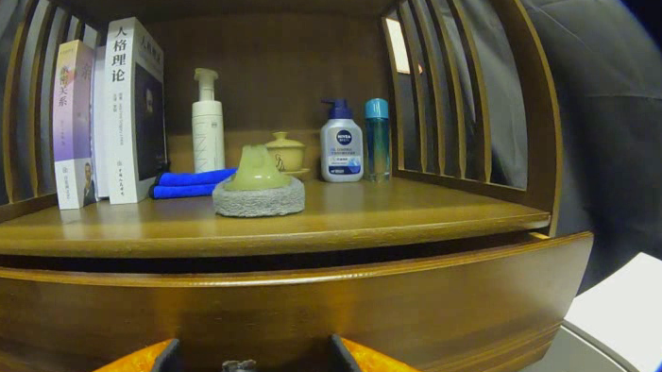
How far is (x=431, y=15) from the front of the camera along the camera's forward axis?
0.374 m

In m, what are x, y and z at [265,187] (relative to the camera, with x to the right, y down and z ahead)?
(-0.048, 0.001, 0.226)

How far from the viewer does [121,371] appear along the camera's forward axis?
0.080 metres

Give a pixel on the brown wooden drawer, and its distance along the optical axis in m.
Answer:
(252, 314), 0.127 m

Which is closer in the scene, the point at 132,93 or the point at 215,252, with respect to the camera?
the point at 215,252

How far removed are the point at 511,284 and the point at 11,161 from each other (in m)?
0.474

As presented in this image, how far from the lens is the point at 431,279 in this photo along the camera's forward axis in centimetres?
15.0

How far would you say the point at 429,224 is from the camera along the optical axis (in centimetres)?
20.2

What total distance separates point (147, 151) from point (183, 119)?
148mm

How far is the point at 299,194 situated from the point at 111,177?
228mm

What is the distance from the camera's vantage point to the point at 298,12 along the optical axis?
511 mm

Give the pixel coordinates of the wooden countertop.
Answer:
(252, 225)

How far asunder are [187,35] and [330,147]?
35.7 centimetres

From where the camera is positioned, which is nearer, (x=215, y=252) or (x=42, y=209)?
(x=215, y=252)

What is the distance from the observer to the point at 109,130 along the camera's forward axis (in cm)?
28.1

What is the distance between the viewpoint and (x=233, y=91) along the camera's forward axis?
1.629 ft

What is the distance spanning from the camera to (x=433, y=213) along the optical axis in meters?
0.236

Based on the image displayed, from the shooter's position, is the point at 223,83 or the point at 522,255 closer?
the point at 522,255

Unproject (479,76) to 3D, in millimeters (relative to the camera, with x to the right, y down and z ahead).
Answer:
(183, -151, 318)
